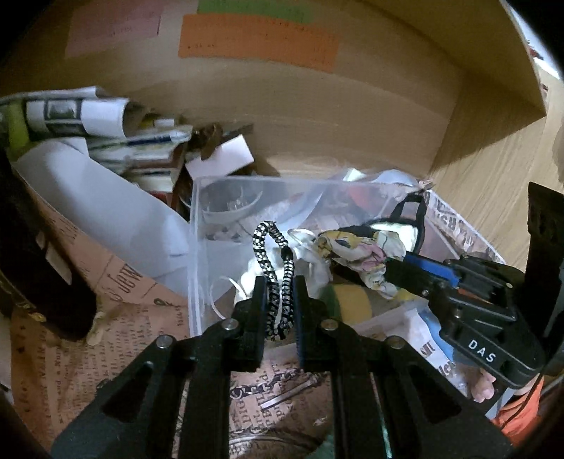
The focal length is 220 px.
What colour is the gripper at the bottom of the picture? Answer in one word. Black
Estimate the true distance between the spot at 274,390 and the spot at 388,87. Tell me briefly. Somewhere around 417 mm.
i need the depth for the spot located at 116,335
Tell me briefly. Close to 132 mm.
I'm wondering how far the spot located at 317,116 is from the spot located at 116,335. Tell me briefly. 359 mm or so.
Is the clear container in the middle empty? No, it has several items inside it.
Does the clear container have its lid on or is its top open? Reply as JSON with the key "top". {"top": "open"}
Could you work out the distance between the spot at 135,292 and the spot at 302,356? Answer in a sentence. They're about 150 mm apart.
